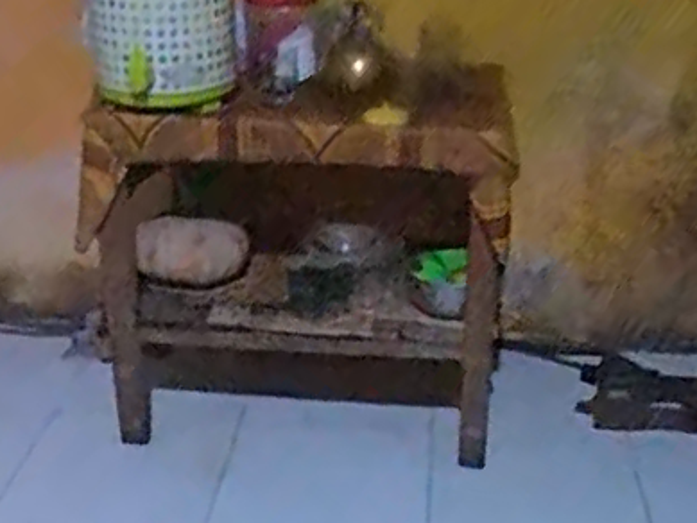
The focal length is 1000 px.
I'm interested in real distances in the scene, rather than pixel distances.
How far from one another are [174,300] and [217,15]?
1.745ft

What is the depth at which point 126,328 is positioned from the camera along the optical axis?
1977mm

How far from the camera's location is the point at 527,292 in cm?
212.1

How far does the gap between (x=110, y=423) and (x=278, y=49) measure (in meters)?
0.842

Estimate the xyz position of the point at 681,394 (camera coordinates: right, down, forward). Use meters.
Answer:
(0.580, 0.232, 1.725)

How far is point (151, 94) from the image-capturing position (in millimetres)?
1670

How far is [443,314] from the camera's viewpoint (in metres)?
1.761

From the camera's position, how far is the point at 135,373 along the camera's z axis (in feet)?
6.786

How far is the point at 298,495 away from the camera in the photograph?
2.015m

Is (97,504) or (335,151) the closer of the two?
(335,151)

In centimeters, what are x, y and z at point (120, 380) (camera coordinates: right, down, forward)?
(-47.5, 24.9, 208.6)

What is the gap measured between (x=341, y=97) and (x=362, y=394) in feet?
2.084

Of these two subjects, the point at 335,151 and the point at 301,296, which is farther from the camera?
the point at 301,296

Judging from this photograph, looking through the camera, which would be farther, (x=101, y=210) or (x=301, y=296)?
(x=301, y=296)

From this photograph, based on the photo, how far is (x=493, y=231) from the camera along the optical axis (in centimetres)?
171.0

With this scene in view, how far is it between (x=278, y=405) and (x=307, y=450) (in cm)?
10.8

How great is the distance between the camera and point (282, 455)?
79.74 inches

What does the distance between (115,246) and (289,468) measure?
1.861 ft

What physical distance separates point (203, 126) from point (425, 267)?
478 millimetres

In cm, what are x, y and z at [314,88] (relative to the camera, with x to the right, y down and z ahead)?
(-6.3, -31.9, 183.7)

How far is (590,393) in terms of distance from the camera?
1896 millimetres
